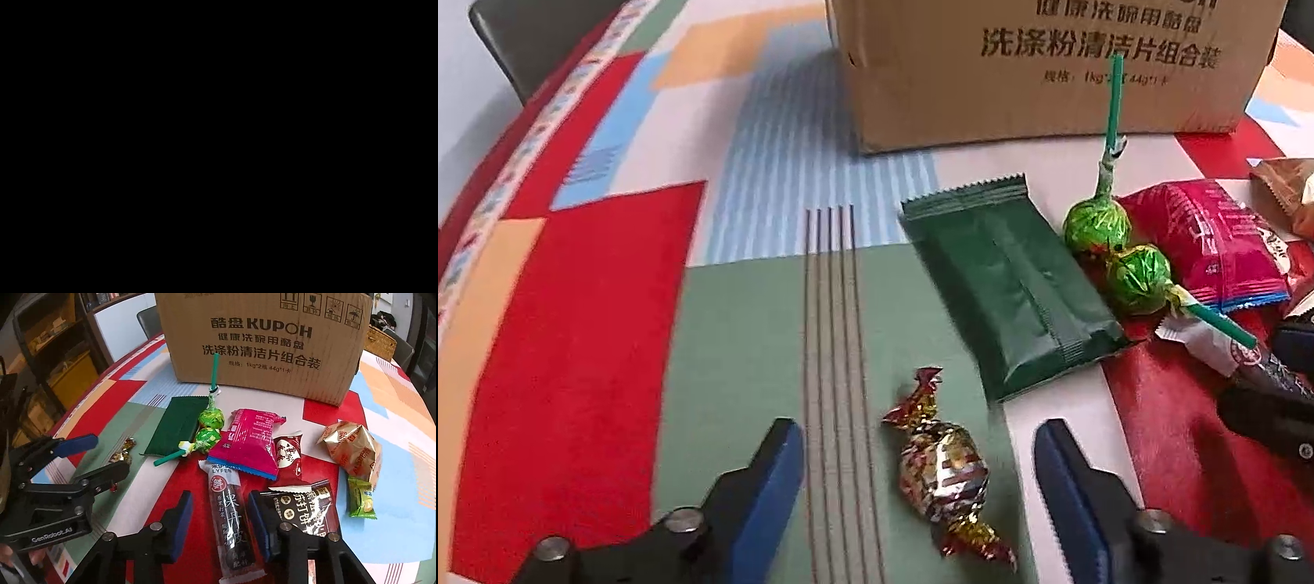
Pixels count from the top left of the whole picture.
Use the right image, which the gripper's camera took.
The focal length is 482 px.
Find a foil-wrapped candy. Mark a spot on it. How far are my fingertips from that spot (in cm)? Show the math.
Where the fingertips would meet: at (917, 430), depth ≈ 13.1 cm
Foil-wrapped candy: at (944, 470), depth ≈ 11.8 cm
Ahead = object depth - fingertip depth = 11.8 - 13.1 = -1.3 cm
Right of the fingertips ≈ 0.7 cm
Down from the fingertips ≈ 0.7 cm
Distance = √(ahead² + right² + down²) = √((-1.3)² + 0.7² + 0.7²) = 1.6 cm
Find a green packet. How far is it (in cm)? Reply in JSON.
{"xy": [1011, 287], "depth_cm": 15.9}
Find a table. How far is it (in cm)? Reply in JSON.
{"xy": [556, 306], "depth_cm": 16.3}
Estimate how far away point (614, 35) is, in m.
0.339
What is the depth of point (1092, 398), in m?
0.145
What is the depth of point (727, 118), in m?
0.238
